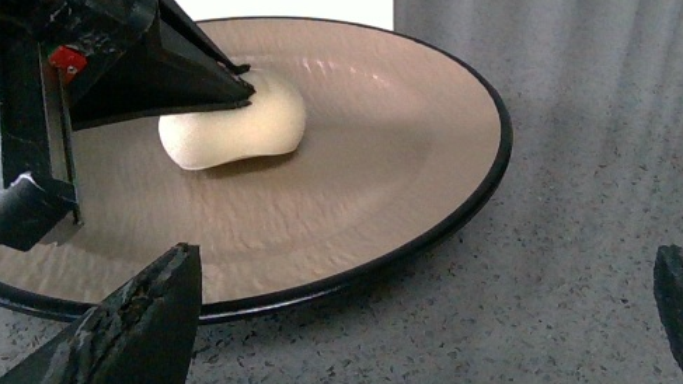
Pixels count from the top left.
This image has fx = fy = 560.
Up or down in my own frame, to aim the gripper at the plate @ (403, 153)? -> Down
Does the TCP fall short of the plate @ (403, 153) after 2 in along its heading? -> Yes
